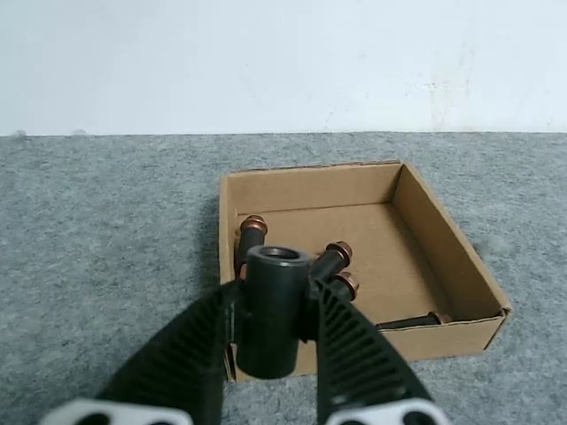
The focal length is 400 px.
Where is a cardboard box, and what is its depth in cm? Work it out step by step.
Pixel: (416, 266)
Edge pixels: (221, 183), (509, 304)
Span in pixels = √((509 − 221)² + (304 − 183)²) = 312 px
True span ≈ 20.2 cm
Depth = focal length × true span ÷ span in pixels = 400 × 20.2 ÷ 312 = 25.9 cm
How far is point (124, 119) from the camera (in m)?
0.433
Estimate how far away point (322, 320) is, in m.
0.107
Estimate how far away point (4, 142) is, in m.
0.422
